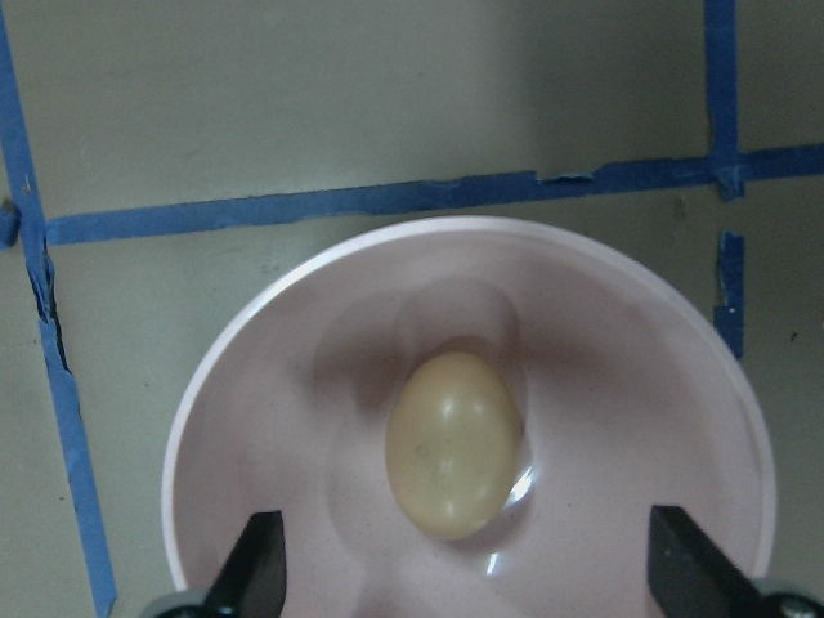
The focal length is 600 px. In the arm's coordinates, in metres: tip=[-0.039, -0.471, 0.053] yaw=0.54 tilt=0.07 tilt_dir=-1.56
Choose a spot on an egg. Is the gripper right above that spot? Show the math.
Egg: at (456, 425)
Where the gripper would land: (459, 493)
Gap right in the image: about -0.001 m
Gap up in the image: about 0.020 m
Image right, in the arm's axes = (cos(yaw), sin(yaw)) = (cos(0.54), sin(0.54)) = (0.858, 0.514)
Image up, in the arm's axes = (-sin(yaw), cos(yaw)) = (-0.514, 0.858)
Move = gap right * image right + gap up * image up = -0.001 * (0.858, 0.514) + 0.020 * (-0.514, 0.858) = (-0.011, 0.017) m
New position = tip + move = (-0.039, -0.471) + (-0.011, 0.017) = (-0.050, -0.454) m
Length of the move = sqrt((-0.011)^2 + 0.017^2) = 0.02025 m
Lined up (within 0.02 m)? 0.02025 >= 0.02, so no
